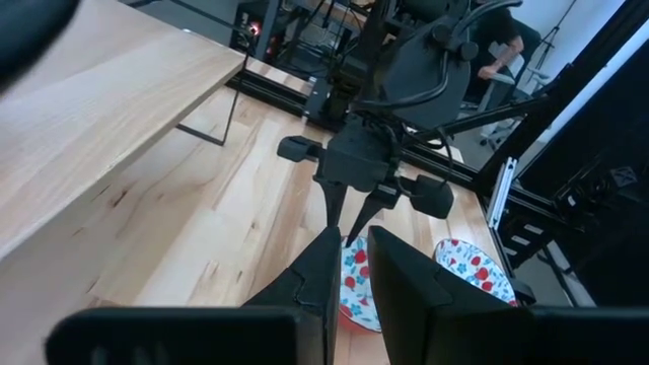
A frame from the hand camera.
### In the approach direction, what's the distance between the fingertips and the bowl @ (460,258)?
31.6 cm

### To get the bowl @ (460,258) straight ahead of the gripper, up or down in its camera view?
Down

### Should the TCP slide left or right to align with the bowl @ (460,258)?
Right

